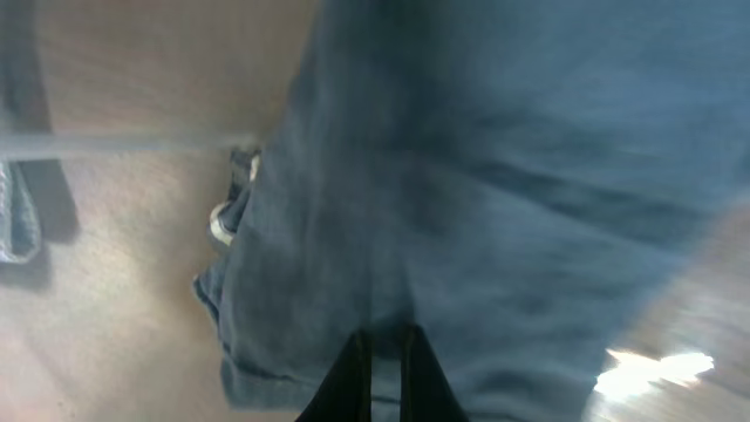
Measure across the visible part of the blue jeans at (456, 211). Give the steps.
True size ~ 18.5 cm
Edges: (215, 211), (723, 211)
Apparent size = 723 - 215 = 508 px
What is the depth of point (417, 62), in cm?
12.3
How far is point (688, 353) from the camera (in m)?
0.135
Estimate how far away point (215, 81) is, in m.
0.154
